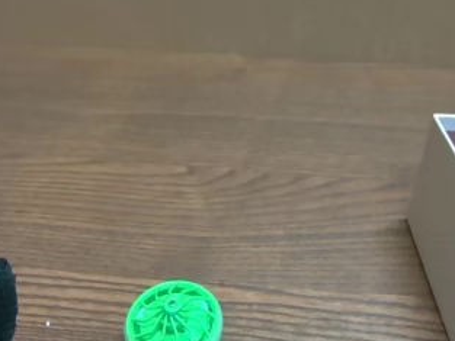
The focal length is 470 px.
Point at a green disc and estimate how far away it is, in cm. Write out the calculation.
Pixel: (175, 324)
Edges: (125, 327), (221, 327)
Apparent size = 221 - 125 = 96 px
Physical size ≈ 4.9 cm
Distance = focal length * physical size / apparent size = 470 * 4.9 / 96 = 24.0 cm
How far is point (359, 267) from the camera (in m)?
0.31
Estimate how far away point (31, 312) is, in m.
0.27
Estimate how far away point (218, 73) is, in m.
0.56
